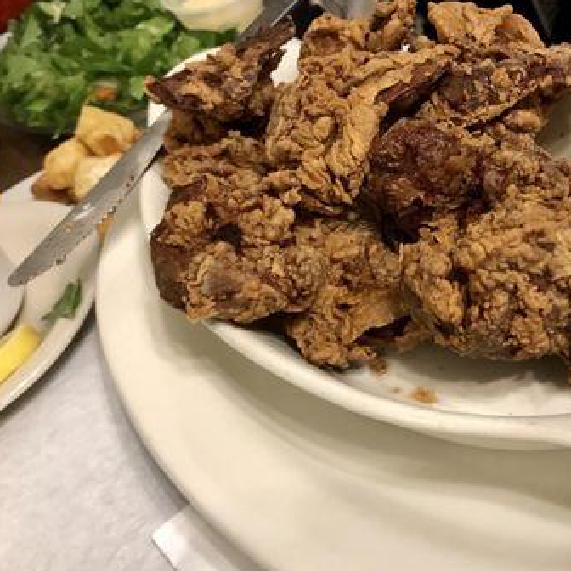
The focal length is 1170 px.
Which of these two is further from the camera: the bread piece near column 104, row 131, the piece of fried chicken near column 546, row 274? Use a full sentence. Between the bread piece near column 104, row 131 and the piece of fried chicken near column 546, row 274, the object deeper in the scene is the bread piece.
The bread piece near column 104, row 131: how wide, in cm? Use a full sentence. The estimated width of the bread piece near column 104, row 131 is 2.7 cm.
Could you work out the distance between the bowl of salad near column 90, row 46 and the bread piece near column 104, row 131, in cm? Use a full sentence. A straight line from the bowl of salad near column 90, row 46 to the bread piece near column 104, row 131 would be 14.8 cm long.
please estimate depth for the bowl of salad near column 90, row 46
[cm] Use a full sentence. From where the picture was taken, the bowl of salad near column 90, row 46 is about 67.0 cm away.
